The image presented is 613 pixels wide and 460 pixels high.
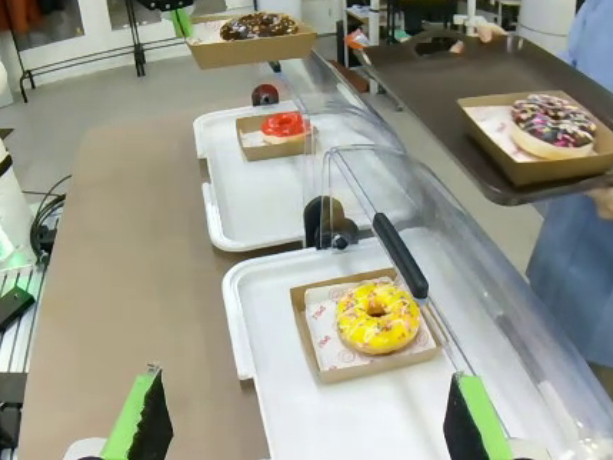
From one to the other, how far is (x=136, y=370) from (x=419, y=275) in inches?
13.75

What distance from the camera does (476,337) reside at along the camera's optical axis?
1.821 feet

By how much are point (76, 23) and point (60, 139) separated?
1303mm

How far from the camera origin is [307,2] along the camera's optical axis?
3.963m

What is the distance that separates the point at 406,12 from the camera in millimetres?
2919

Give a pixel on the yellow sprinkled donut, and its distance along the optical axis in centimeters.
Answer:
(377, 317), 55.9 centimeters

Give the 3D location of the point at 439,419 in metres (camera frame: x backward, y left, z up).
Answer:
(-0.477, -0.132, -0.186)

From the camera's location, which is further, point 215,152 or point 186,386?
point 215,152

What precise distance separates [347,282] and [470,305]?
0.496 feet

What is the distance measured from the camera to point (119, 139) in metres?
1.025

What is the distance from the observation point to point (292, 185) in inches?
32.50

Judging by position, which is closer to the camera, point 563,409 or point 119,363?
point 563,409

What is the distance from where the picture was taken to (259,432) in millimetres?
483

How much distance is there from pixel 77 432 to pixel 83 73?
13.418 feet

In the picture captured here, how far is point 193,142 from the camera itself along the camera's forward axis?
97.7cm

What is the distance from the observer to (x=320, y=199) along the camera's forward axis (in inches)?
26.03

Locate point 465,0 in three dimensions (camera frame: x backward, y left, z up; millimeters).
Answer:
(-2966, -1009, 1452)

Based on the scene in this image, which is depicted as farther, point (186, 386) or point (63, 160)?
point (63, 160)
